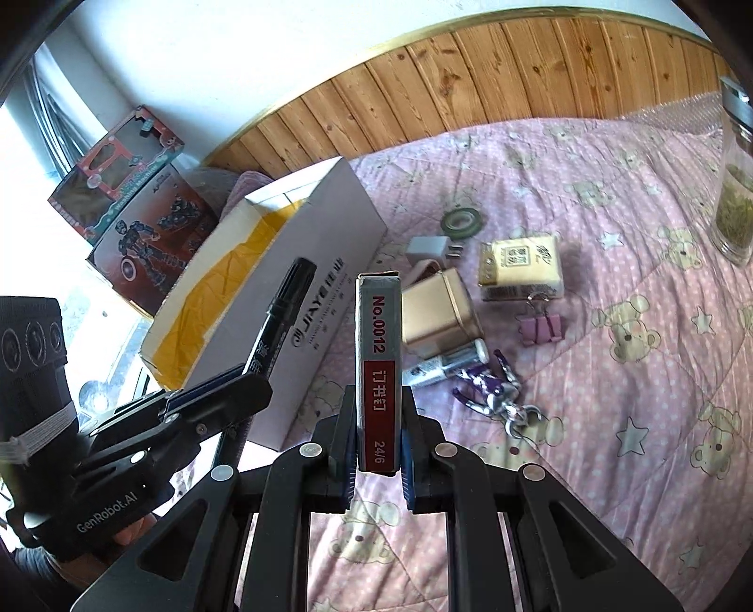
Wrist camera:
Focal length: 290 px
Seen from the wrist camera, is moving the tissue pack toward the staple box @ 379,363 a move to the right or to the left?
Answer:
left
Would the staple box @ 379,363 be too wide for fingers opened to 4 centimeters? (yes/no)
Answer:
No.
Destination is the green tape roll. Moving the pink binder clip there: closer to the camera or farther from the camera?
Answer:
farther
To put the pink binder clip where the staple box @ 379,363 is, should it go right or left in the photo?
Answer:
left
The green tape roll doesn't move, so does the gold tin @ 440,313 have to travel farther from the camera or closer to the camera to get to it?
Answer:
farther
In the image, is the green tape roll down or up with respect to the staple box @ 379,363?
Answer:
up
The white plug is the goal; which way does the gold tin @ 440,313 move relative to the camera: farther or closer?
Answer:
farther
